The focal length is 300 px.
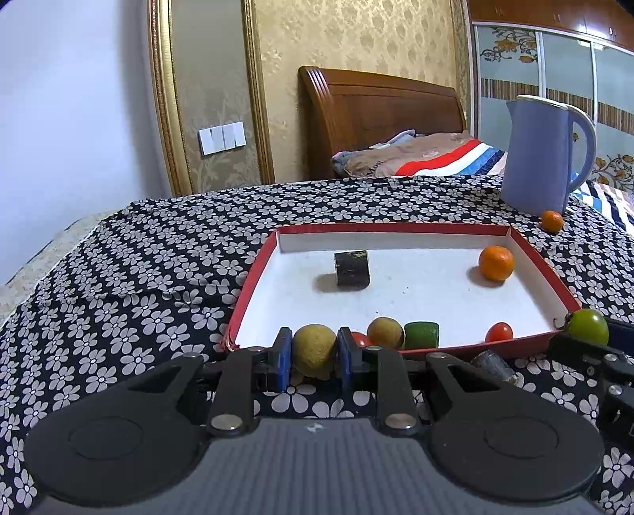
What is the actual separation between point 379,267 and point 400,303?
0.208 feet

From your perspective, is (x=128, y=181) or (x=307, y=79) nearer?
(x=128, y=181)

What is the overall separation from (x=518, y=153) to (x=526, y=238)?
7.98 inches

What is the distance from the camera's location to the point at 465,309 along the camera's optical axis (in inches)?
10.38

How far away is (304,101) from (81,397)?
1.311 metres

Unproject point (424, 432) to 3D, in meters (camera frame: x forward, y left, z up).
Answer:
(0.055, -0.025, -0.038)

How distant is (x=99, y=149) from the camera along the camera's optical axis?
28.24 inches

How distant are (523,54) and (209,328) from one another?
153.14 inches

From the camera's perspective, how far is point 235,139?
38.44 inches

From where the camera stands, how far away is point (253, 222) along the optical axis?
484mm

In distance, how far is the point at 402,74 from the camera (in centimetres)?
160.9

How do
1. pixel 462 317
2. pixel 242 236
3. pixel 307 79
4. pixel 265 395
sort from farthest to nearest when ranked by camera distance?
pixel 307 79 → pixel 242 236 → pixel 462 317 → pixel 265 395

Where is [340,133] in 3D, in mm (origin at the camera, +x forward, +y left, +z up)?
(1216, -118, 573)

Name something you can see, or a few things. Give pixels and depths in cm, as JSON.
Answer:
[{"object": "blue-purple jug", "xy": [540, 155], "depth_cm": 41.1}, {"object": "red tray", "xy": [254, 273], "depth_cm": 29.1}, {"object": "yellow-green round fruit", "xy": [314, 350], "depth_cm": 13.4}, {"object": "small orange", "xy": [552, 221], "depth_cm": 38.5}, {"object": "yellowish fruit", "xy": [385, 333], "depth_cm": 22.3}, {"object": "red tomato", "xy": [498, 332], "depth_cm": 20.5}]

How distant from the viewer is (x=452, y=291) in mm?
289

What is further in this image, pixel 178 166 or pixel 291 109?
pixel 291 109

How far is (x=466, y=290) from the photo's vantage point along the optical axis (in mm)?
287

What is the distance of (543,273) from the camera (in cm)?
26.4
